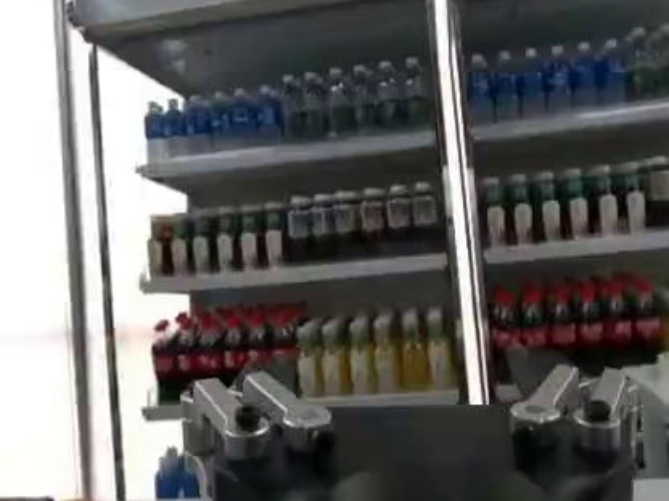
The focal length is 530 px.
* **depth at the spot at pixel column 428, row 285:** 5.7 ft
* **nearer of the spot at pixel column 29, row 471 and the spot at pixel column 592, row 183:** the spot at pixel column 592, row 183
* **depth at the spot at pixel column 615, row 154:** 5.2 ft
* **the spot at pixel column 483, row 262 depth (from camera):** 4.2 ft
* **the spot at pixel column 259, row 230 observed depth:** 5.2 ft
